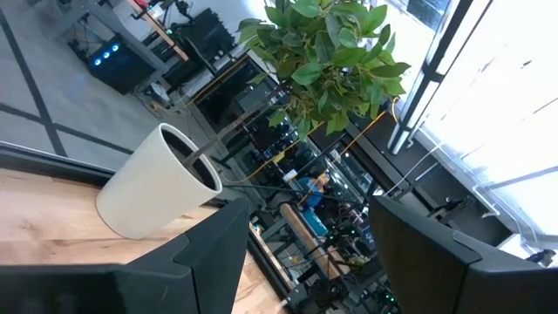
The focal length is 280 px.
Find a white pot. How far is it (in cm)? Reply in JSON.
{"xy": [153, 190], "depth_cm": 37.6}
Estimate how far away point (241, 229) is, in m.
0.091
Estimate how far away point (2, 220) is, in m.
0.272
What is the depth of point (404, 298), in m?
0.081
